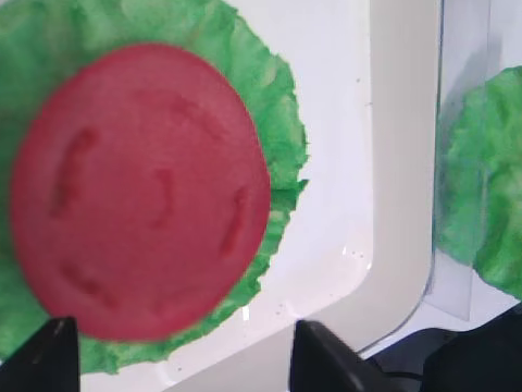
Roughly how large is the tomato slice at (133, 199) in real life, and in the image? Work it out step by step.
True size ≈ 7.5 cm
Edges: (23, 273), (252, 120)
Size in pixels = sqrt((252 - 23)^2 + (273 - 120)^2) = 275 px
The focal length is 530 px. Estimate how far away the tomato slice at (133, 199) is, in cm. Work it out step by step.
Depth = focal length * true size / size in pixels = 530 * 7.5 / 275 = 14.5 cm
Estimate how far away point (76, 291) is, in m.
0.139
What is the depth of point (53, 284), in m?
0.138
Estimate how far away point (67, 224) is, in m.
0.132
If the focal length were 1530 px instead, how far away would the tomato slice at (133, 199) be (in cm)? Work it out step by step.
Depth = focal length * true size / size in pixels = 1530 * 7.5 / 275 = 41.7 cm
